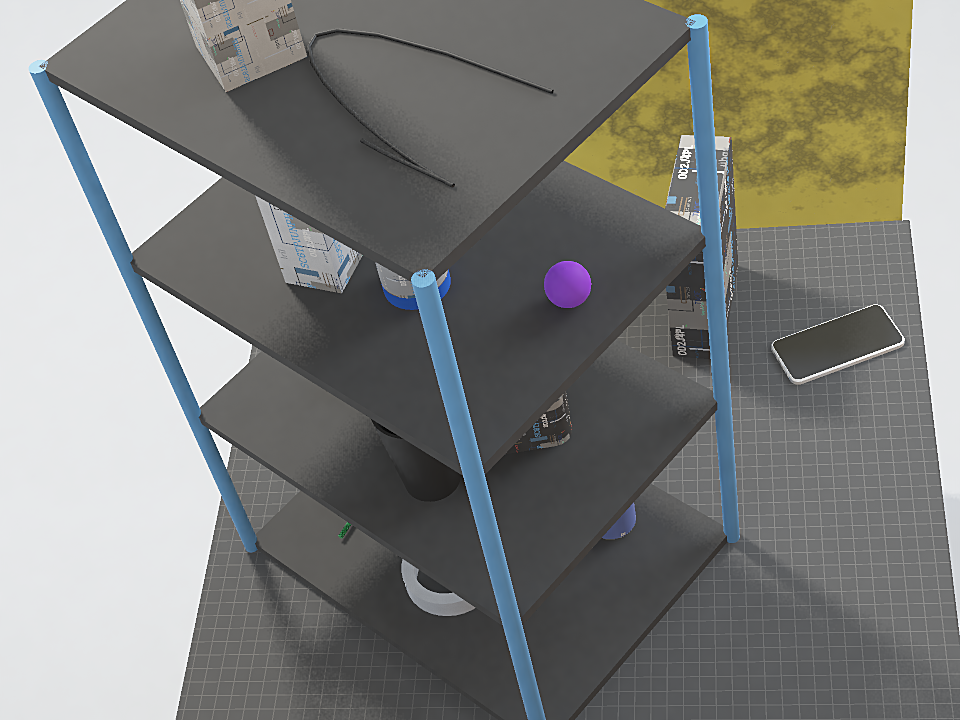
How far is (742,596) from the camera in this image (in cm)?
180.2

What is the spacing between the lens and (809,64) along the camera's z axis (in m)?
2.142

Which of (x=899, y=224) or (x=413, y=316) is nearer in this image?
(x=413, y=316)

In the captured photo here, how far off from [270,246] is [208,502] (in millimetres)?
1530

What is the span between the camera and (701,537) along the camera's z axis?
1.842 metres

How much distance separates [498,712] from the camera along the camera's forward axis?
174.4 centimetres

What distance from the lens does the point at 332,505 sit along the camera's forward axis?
165.4cm

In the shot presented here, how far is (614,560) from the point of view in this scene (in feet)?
6.036

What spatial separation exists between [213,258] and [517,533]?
0.377 metres

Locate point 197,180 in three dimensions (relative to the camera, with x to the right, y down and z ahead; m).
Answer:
(-0.586, -0.372, 3.572)

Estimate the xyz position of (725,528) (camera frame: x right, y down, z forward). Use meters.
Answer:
(0.261, 0.179, 1.830)

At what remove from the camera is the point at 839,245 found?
6.880 ft

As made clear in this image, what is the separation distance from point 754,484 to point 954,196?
1524mm

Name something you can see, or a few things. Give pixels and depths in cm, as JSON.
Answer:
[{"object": "ball", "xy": [567, 284], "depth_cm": 143.1}]

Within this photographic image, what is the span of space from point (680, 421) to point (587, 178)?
0.262 m

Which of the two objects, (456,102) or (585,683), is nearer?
(456,102)

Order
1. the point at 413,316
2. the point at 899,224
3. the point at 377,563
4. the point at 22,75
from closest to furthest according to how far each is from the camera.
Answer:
the point at 413,316, the point at 377,563, the point at 899,224, the point at 22,75

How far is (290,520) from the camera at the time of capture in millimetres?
1939
